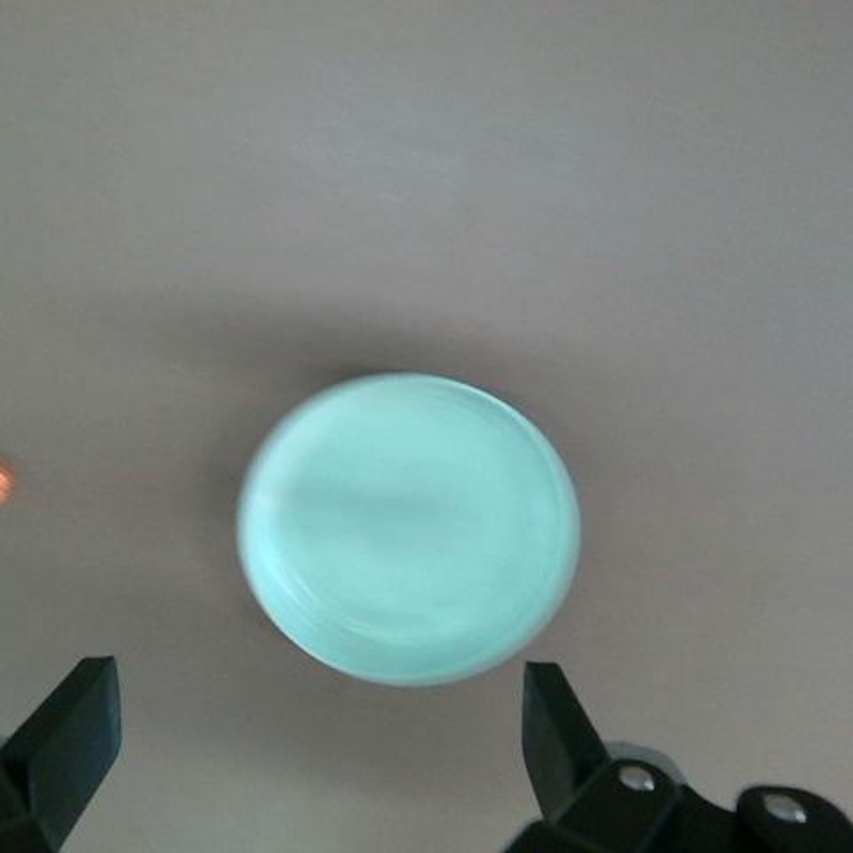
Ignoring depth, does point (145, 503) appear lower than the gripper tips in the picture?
no
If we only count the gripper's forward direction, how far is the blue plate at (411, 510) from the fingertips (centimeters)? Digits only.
25.9
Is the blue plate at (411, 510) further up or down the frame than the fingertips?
up
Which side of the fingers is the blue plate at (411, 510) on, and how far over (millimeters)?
36 right
